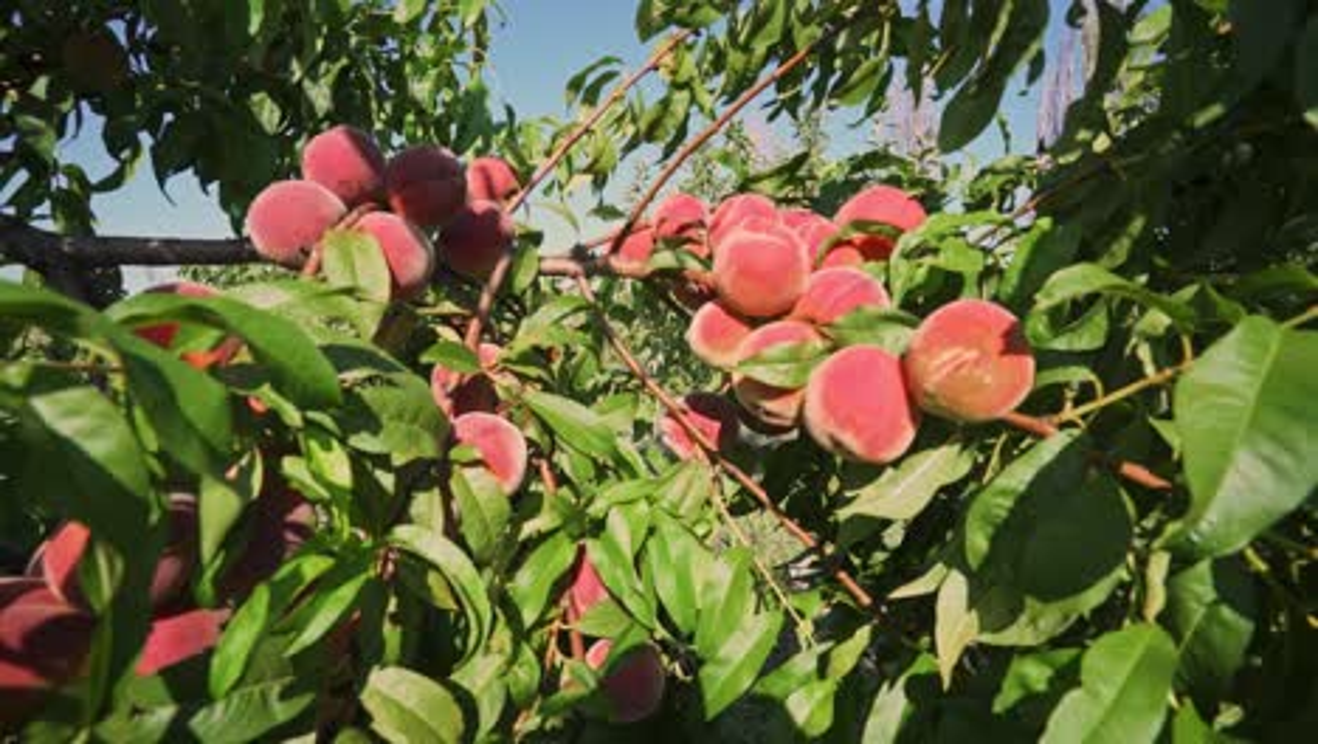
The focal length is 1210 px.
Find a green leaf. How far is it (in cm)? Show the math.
Pixel: (254, 333)
Edge pixels: (125, 300), (336, 381)
Size in the image = sqrt((336 - 125)^2 + (381 - 300)^2) = 226 px
Real size ≈ 9.7 cm
Distance = focal length * real size / size in the image = 1210 * 9.7 / 226 = 51.9 cm
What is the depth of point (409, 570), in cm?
67.1
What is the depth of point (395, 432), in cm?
64.8
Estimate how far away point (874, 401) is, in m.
0.768
